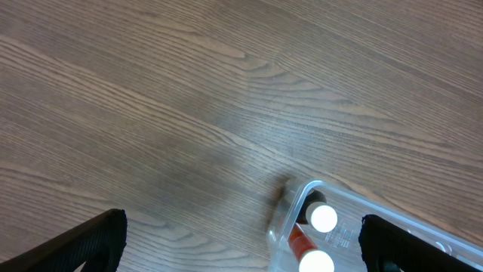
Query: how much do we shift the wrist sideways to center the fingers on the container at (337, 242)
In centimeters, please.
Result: Right by 14.9cm
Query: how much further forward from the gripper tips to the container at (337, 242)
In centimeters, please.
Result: 20.0cm
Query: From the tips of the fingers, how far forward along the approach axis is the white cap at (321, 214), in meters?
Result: 0.130m
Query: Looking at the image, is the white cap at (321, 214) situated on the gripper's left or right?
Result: Right
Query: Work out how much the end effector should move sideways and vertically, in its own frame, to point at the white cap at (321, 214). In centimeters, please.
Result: Right by 8.5cm, down by 11.9cm
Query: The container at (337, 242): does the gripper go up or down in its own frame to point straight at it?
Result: Down
